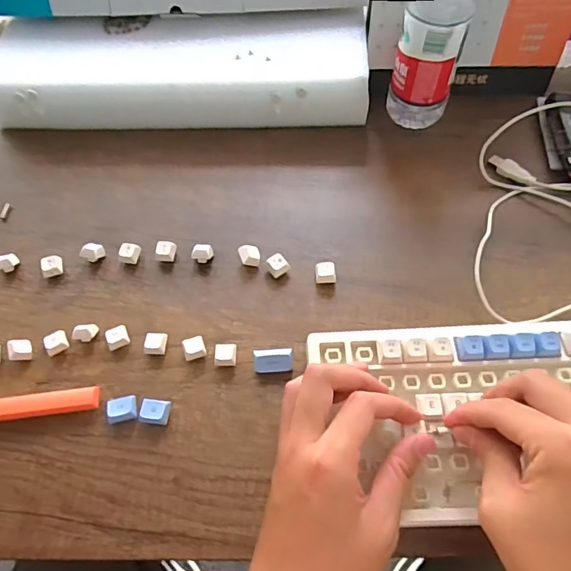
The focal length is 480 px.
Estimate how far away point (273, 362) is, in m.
0.386
